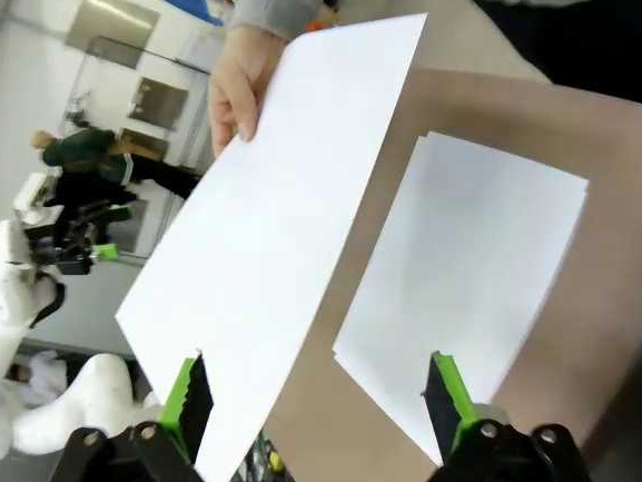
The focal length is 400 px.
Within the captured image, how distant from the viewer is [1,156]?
3.061 meters

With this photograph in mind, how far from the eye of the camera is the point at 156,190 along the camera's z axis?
3.945m

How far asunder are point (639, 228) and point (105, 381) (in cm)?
89.4

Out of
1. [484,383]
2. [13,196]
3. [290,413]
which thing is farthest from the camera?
[13,196]

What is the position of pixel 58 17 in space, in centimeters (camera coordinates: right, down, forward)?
(-249.9, -214.6, 281.5)

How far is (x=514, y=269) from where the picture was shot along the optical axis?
339 millimetres

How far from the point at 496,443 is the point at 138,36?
4173mm

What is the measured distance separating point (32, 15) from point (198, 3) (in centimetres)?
274.4

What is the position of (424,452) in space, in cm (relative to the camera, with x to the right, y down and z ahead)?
(10.8, 21.8, 36.7)

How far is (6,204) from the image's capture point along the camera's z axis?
3.259 metres

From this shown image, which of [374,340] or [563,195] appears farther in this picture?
[374,340]

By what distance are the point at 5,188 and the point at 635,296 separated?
461.3cm

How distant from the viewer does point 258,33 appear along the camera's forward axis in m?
0.331

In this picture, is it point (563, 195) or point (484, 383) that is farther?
point (484, 383)

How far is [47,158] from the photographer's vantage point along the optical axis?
2.615m

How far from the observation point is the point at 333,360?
1.672ft

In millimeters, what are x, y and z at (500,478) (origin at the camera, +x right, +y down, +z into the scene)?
(47, 62, 85)

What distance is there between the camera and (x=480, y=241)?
37.6 cm

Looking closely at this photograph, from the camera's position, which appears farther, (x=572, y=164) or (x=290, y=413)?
(x=290, y=413)

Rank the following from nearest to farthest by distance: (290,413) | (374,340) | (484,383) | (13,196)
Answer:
1. (484,383)
2. (374,340)
3. (290,413)
4. (13,196)

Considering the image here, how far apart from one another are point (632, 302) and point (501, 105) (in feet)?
0.792

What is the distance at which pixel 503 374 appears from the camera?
32.3 cm

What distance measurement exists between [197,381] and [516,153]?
357mm
